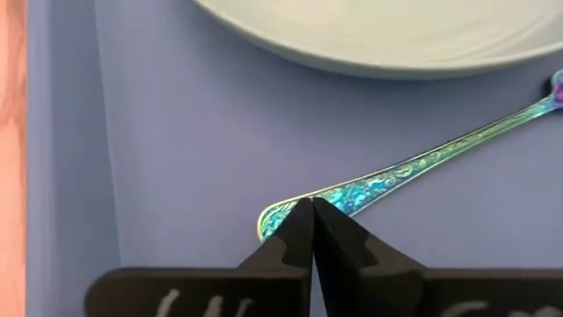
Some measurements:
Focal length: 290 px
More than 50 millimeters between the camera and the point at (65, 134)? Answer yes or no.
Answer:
yes
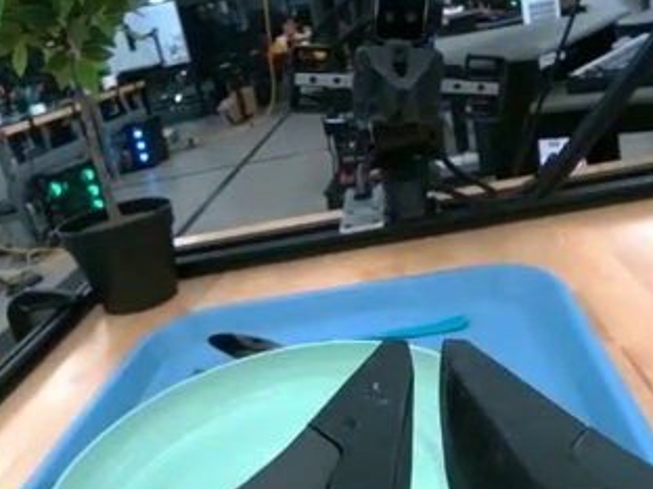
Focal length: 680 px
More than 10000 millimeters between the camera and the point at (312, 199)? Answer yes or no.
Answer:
no
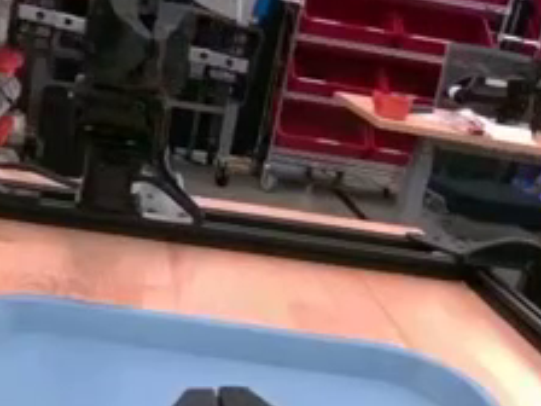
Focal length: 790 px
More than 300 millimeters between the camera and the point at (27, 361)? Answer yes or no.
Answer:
yes
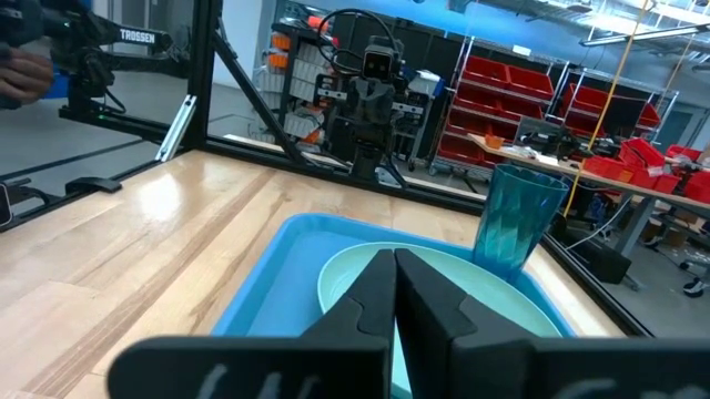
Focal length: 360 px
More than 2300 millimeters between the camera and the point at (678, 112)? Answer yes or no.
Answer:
yes
